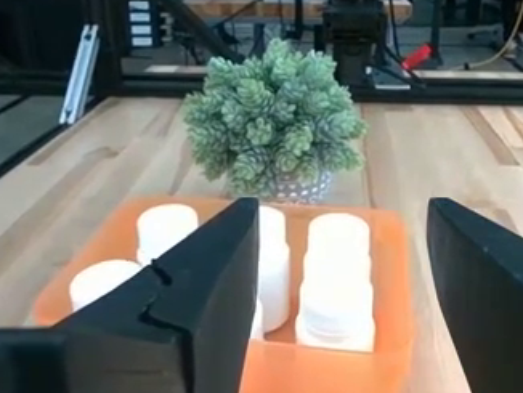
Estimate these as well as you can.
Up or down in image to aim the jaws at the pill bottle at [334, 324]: down
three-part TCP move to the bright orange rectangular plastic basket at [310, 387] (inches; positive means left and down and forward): (0.3, 5.1, 3.3)
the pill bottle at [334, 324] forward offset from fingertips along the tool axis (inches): 3.8
